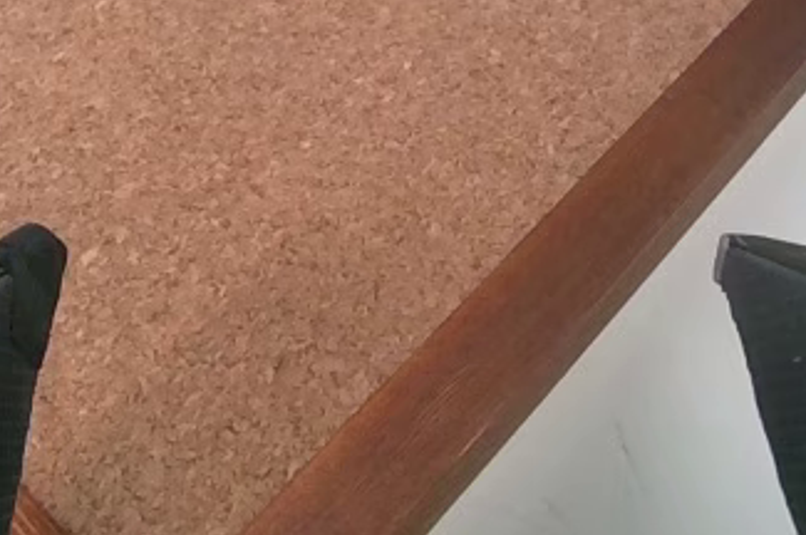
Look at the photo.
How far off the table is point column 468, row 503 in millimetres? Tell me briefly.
Point column 468, row 503 is 0 mm above the table.
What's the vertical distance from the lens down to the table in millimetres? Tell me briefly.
The camera is 159 mm above the table.
